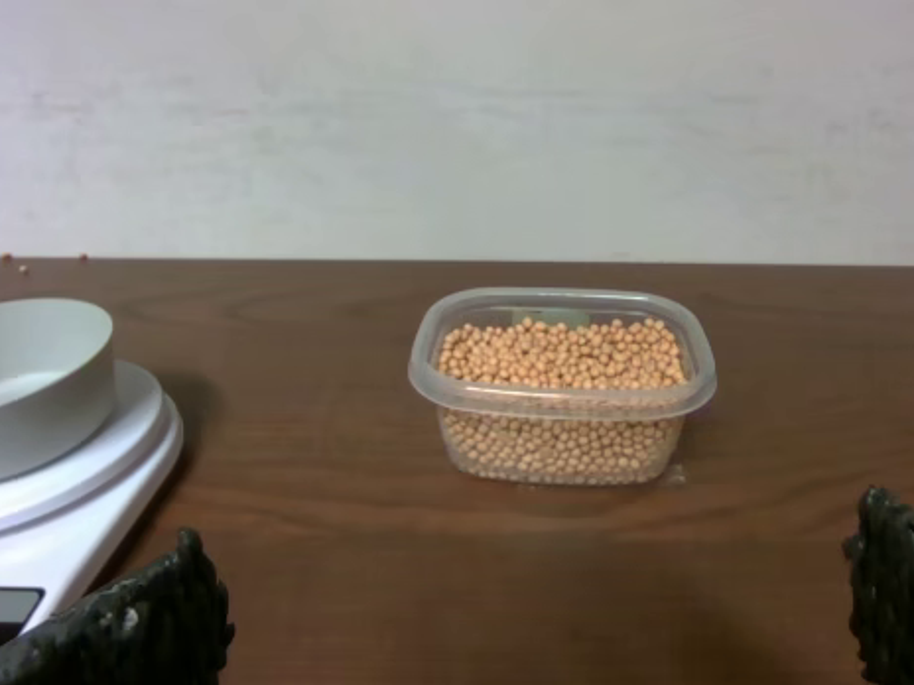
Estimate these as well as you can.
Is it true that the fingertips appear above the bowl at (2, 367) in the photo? no
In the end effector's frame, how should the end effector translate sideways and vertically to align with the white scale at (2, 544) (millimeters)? 233 millimeters to the left, then 128 millimeters down
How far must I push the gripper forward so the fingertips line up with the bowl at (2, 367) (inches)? about 9.8 inches
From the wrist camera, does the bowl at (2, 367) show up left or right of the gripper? left
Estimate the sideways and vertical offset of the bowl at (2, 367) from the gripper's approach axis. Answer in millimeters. 292 millimeters to the left, then 86 millimeters down
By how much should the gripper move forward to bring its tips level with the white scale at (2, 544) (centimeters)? about 15.1 centimeters
